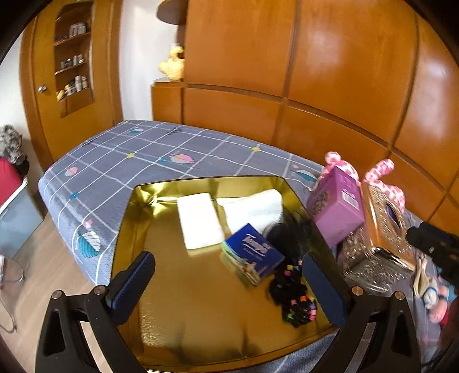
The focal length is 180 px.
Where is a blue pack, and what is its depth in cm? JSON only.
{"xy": [247, 249], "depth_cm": 22.8}
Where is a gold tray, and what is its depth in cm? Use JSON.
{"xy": [196, 318], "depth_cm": 18.3}
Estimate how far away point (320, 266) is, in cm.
8.2
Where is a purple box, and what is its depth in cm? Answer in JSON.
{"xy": [335, 207], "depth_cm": 21.6}
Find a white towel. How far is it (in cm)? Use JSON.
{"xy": [201, 228], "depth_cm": 26.0}
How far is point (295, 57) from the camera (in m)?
0.36
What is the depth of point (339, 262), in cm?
23.3
